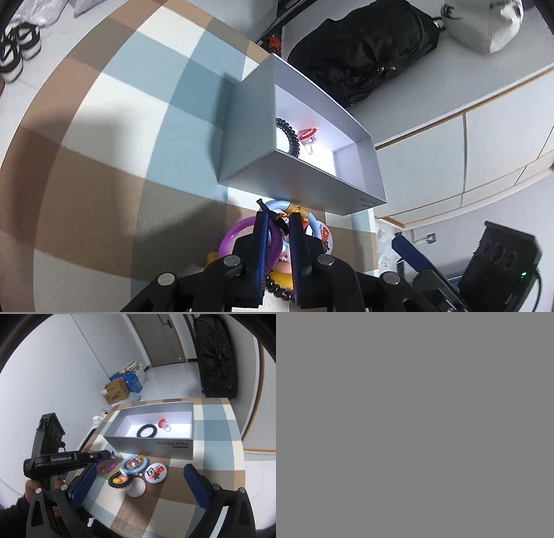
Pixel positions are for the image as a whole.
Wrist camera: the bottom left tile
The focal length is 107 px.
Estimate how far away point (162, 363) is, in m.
2.047
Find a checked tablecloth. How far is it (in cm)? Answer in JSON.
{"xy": [215, 469], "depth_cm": 14.2}
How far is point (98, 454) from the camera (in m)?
0.183
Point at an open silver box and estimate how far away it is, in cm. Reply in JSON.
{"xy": [155, 445], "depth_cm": 17.5}
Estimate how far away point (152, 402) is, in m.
0.357
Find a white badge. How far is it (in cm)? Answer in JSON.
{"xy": [155, 472], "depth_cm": 18.4}
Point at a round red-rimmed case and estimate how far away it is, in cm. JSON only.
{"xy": [136, 489], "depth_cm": 17.7}
